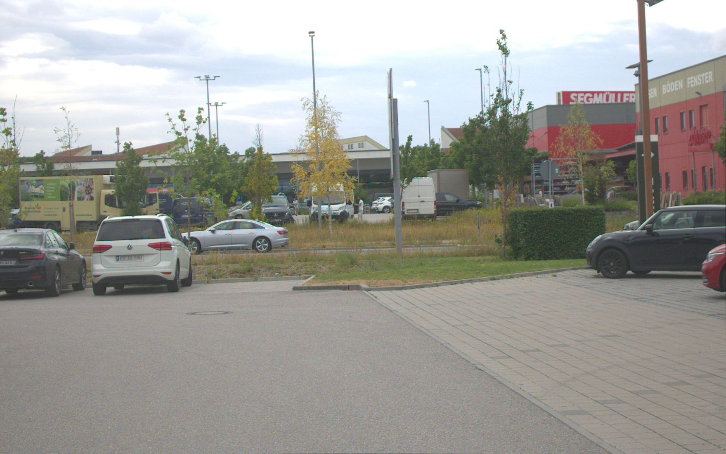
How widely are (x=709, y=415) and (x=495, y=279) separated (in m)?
17.1

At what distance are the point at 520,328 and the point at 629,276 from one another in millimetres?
10375

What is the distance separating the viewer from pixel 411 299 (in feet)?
71.2

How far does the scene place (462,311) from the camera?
19.1 meters

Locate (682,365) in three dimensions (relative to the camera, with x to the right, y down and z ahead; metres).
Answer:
(3.06, 1.35, 12.32)

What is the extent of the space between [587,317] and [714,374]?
6.16m

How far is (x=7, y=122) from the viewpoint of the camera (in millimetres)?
35502

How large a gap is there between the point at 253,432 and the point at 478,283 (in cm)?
1716

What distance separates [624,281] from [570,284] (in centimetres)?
143

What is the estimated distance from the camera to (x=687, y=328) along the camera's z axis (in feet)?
52.0

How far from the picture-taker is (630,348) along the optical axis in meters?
13.9

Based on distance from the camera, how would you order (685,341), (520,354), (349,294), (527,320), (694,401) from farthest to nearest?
(349,294)
(527,320)
(685,341)
(520,354)
(694,401)

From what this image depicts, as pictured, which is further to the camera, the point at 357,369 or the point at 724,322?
the point at 724,322

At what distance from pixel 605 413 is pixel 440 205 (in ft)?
203

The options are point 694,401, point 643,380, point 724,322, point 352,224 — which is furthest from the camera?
point 352,224

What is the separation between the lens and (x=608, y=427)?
359 inches

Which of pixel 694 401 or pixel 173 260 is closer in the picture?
pixel 694 401

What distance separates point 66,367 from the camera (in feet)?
40.7

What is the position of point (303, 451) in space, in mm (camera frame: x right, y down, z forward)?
(-362, 1435, 8177)

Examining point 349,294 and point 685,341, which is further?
point 349,294

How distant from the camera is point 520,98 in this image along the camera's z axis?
35167 mm

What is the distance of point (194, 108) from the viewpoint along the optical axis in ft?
114

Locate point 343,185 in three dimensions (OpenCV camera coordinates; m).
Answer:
(-0.87, -1.82, 63.88)
